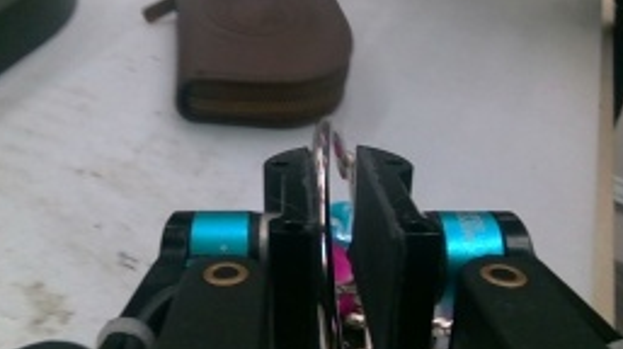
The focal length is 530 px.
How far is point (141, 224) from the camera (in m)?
0.20
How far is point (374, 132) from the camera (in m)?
0.25
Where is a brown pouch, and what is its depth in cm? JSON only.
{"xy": [265, 42], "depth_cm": 24.7}
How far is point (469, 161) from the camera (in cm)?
24.6
